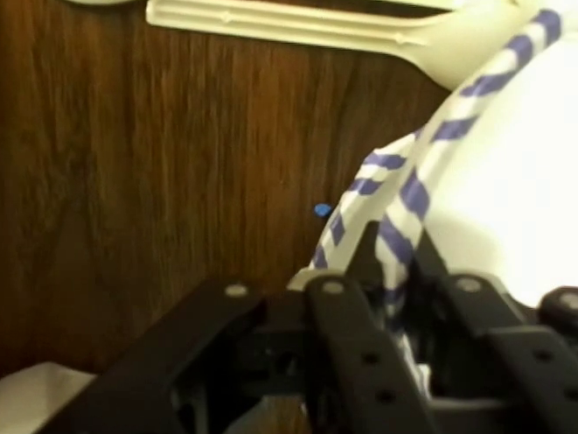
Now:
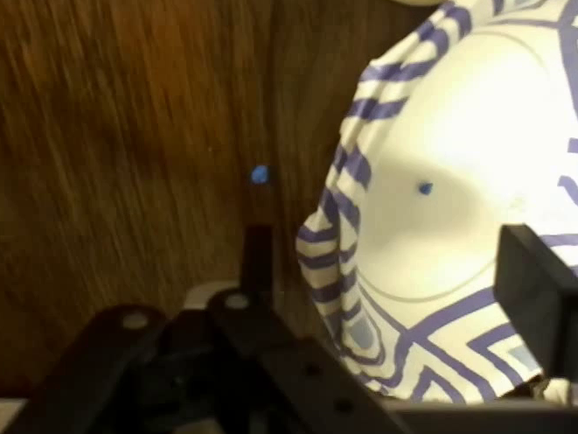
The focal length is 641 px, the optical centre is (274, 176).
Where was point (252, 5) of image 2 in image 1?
[335, 72]
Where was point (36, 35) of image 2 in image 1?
[174, 65]
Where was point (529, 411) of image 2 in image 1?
on the gripper
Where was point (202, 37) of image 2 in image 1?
[294, 88]
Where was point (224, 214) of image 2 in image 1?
[280, 239]
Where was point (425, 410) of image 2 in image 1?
on the gripper
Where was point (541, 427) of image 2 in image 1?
on the gripper
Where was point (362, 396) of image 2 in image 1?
on the gripper
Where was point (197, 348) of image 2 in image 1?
on the gripper
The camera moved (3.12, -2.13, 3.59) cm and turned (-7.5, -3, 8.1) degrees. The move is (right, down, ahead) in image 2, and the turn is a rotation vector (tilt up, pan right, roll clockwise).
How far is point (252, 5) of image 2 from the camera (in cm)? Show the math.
Same point in image 1: (335, 72)
Lens distortion: small
Corrected for the turn = (335, 72) rotated by (7.5, 3, -8.1) degrees = (350, -28)
Disparity in x = 350 - 252 = 98 px
Pixels from centre = 350 - 274 = 76 px
Depth = (focal length * move right - pixels from centre * move ahead) / disparity = (641 * 3.12 - 76 * 3.59) / 98 = (1999.92 - 272.84) / 98 = 1727.08 / 98 = 17.6 cm
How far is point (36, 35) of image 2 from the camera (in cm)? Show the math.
Same point in image 1: (174, 65)
Lens distortion: small
Corrected for the turn = (174, 65) rotated by (7.5, 3, -8.1) degrees = (185, -9)
Disparity in x = 185 - 36 = 149 px
Pixels from centre = 185 - 274 = -89 px
Depth = (focal length * move right - pixels from centre * move ahead) / disparity = (641 * 3.12 - (-89) * 3.59) / 149 = (1999.92 - (-319.51)) / 149 = 2319.43 / 149 = 15.6 cm
